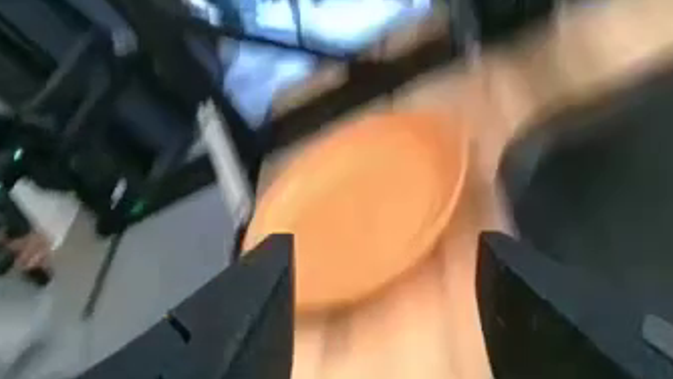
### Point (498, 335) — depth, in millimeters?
Point (498, 335) is at a depth of 97 millimeters.

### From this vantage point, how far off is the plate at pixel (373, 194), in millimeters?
Seen from the camera, the plate at pixel (373, 194) lies at a depth of 682 millimeters.

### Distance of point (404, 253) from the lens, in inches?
The estimated depth of point (404, 253) from the camera is 23.5 inches.

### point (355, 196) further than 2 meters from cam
no

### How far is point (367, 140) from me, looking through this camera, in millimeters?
Seen from the camera, point (367, 140) lies at a depth of 728 millimeters.

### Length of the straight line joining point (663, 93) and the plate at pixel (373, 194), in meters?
Straight-line distance, point (663, 93) to the plate at pixel (373, 194): 0.287 meters.

